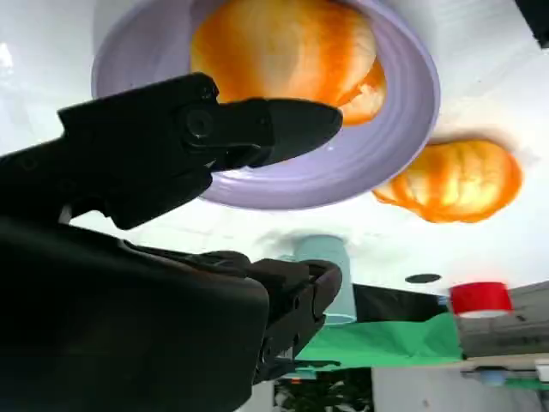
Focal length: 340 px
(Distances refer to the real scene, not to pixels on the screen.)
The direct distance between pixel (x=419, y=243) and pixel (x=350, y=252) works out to 89 mm.
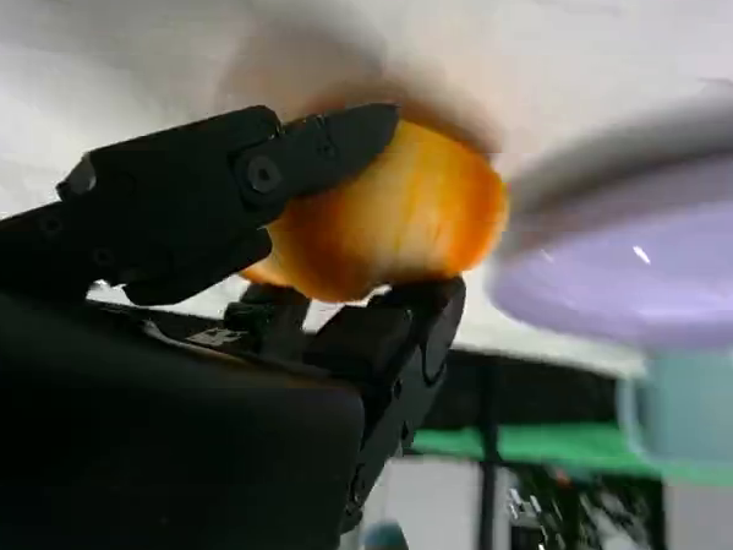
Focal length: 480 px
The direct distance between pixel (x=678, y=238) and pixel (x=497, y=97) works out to 119 mm.
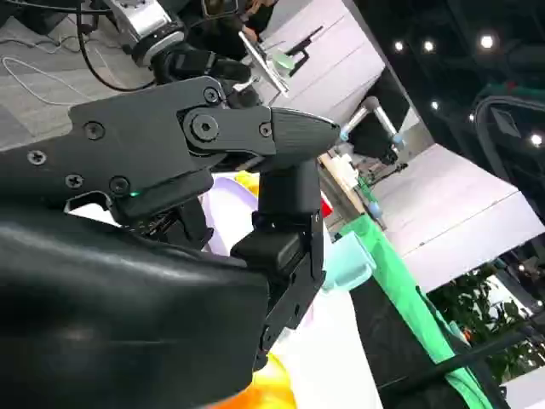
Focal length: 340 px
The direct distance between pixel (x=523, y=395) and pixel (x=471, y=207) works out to 1209 mm.
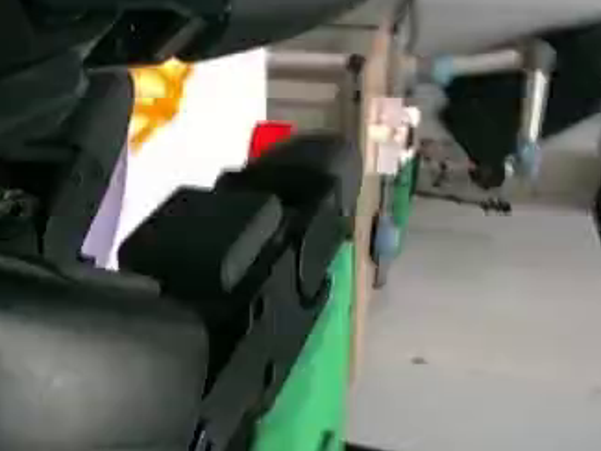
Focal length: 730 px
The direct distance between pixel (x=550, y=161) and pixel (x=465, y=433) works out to 1802 mm.
